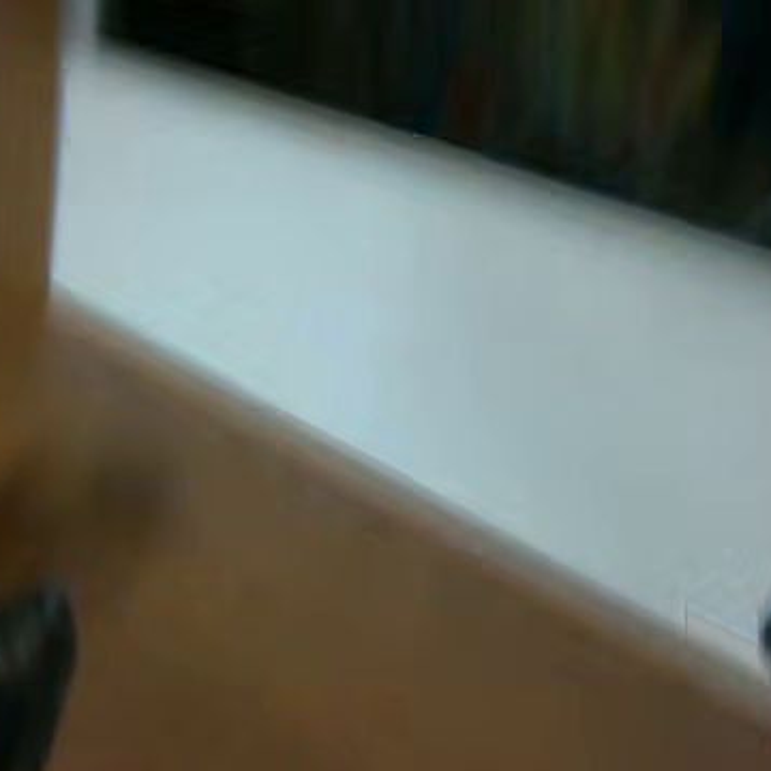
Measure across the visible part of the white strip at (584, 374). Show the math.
Real size ≈ 37.9 cm
Opposite edges: (530, 544), (638, 210)
Size in the image = √((638 − 530)² + (544 − 210)²) = 351 px
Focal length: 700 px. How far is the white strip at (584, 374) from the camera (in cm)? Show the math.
Depth = focal length × real size / size in the image = 700 × 37.9 / 351 = 75.6 cm
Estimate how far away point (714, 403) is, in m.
0.660
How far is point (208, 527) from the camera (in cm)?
69.4
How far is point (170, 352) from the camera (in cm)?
100.9
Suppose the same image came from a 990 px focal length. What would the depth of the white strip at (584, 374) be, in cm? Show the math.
Depth = focal length × real size / size in the image = 990 × 37.9 / 351 = 106.9 cm
